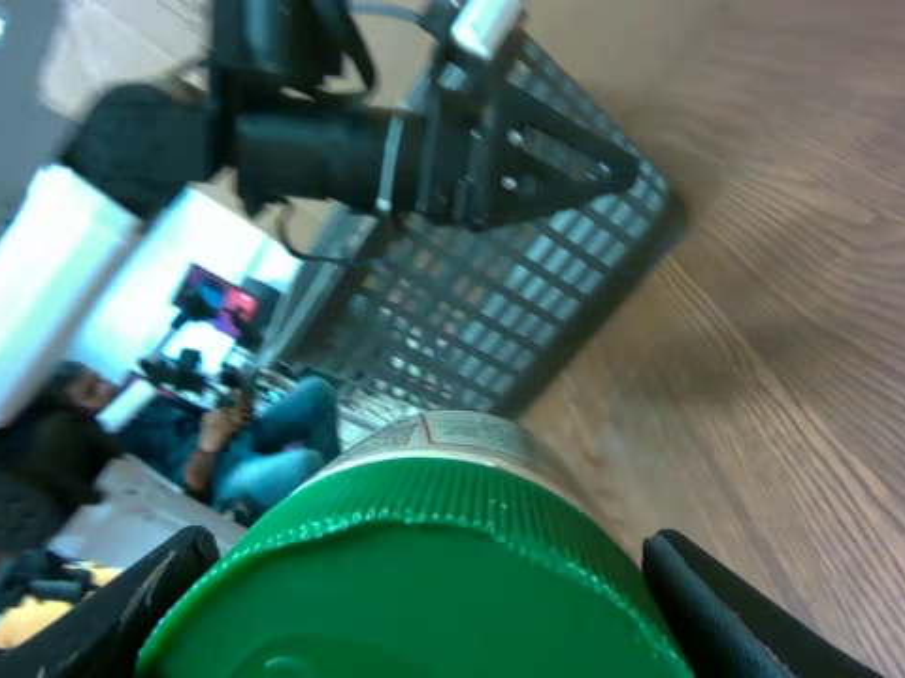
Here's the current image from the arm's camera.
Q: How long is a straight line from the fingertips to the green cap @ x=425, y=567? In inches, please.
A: 1.2
